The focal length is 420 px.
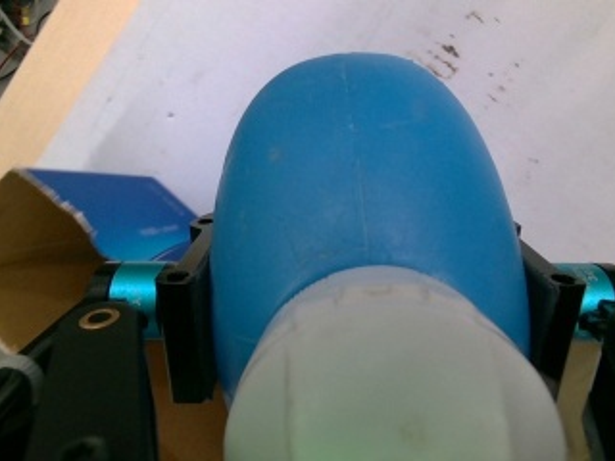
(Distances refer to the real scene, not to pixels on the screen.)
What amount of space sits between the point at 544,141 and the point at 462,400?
0.37 metres

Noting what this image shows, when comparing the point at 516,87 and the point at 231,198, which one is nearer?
the point at 231,198

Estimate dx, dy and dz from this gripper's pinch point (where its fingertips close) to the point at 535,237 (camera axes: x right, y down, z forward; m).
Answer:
(0.189, -0.002, 0.249)

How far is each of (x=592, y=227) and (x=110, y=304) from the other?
0.39 metres

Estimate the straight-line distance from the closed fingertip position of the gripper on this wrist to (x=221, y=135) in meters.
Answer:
0.32

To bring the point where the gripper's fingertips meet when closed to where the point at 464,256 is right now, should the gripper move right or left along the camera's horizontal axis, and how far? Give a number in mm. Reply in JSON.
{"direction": "right", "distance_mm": 18}

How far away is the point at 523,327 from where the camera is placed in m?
0.08

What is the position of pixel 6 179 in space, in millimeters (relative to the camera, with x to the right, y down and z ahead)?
(-184, -31, 257)

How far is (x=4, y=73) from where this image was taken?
45.60 inches

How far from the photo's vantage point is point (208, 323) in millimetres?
89

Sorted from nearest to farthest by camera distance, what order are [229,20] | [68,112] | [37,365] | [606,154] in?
[37,365]
[606,154]
[229,20]
[68,112]

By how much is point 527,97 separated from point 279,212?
35.1cm

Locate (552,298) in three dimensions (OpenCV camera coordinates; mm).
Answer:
(48, 13, 81)

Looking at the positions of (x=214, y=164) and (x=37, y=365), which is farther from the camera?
(x=214, y=164)

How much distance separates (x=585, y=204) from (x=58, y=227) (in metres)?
0.44

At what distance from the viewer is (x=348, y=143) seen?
0.08m

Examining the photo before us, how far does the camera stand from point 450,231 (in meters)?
0.08

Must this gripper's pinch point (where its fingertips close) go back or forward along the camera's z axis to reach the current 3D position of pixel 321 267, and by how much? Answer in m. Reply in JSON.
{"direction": "back", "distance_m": 0.037}

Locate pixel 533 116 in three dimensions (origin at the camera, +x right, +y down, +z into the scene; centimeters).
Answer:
(19.4, -9.8, 35.3)

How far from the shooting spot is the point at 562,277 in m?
0.08

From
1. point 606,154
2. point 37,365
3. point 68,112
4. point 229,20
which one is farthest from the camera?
point 68,112

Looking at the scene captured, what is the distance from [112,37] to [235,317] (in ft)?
1.48

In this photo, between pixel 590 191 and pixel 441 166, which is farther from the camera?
pixel 590 191

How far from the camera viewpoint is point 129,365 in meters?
0.06

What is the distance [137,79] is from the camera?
0.42 metres

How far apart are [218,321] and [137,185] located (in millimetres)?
323

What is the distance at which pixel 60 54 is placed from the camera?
0.45 meters
